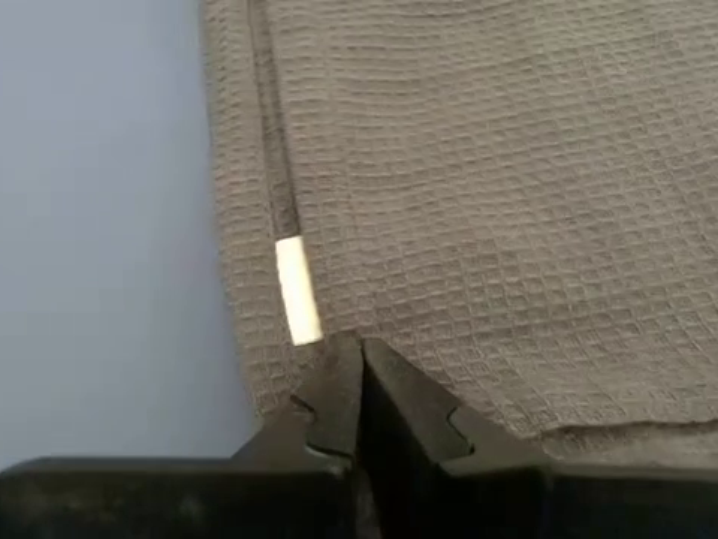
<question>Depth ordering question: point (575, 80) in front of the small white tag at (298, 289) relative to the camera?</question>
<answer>nope</answer>
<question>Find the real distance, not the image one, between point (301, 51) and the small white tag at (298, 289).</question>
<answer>roughly 7.2 cm</answer>
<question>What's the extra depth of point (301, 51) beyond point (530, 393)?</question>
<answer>roughly 2.5 cm</answer>
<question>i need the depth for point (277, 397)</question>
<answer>roughly 10.6 cm</answer>
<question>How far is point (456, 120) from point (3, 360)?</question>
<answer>roughly 13.4 cm</answer>
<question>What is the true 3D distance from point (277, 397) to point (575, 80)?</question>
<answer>roughly 12.2 cm</answer>
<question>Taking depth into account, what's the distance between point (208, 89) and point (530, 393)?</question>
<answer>roughly 11.5 cm</answer>
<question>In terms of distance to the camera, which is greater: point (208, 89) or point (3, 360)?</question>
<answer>point (208, 89)</answer>
